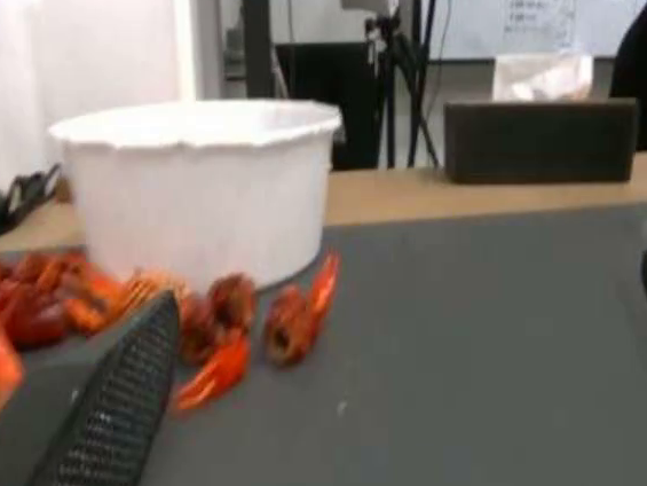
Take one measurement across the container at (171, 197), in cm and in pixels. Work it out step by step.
Real size: about 18.0 cm
Endpoints: (74, 202), (326, 190)
Size in pixels = sqrt((326 - 74)^2 + (202 - 190)^2) = 252 px
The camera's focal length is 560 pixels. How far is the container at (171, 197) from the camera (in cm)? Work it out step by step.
Depth = focal length * real size / size in pixels = 560 * 18.0 / 252 = 40.0 cm
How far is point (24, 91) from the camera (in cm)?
67.0
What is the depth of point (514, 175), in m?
0.694
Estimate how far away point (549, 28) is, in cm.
258.3
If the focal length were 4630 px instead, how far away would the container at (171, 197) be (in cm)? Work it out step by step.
Depth = focal length * real size / size in pixels = 4630 * 18.0 / 252 = 330.7 cm
